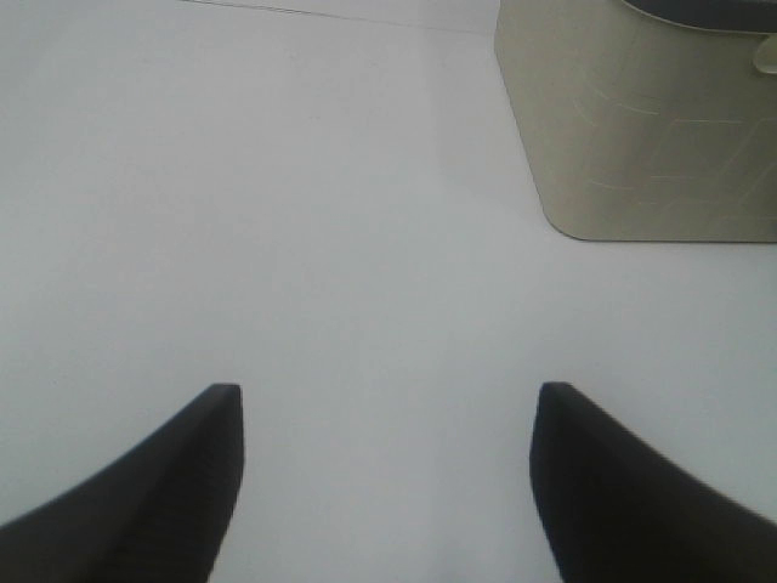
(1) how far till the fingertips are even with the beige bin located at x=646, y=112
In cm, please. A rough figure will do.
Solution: 27 cm.
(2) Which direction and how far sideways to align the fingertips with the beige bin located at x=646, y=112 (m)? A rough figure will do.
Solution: Right by 0.16 m.
